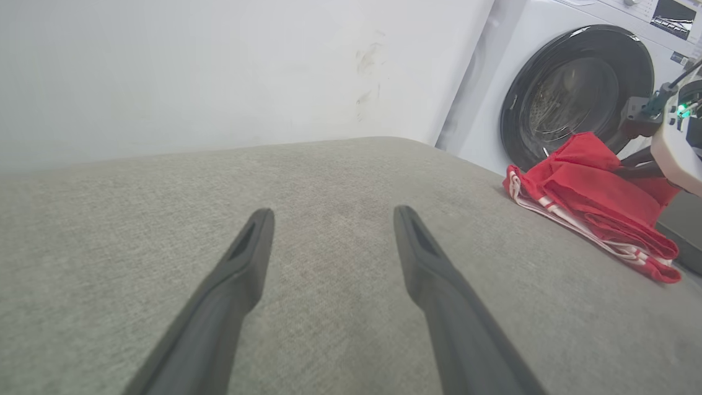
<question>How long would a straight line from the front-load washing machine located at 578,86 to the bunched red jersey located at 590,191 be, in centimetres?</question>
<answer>74.1</answer>
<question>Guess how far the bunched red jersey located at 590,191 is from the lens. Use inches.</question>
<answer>13.1</answer>
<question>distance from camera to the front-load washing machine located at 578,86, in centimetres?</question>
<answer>87.2</answer>
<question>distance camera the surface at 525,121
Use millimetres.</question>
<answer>898</answer>
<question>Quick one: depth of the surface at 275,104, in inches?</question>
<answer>21.9</answer>
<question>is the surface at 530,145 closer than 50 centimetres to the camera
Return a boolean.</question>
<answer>False</answer>
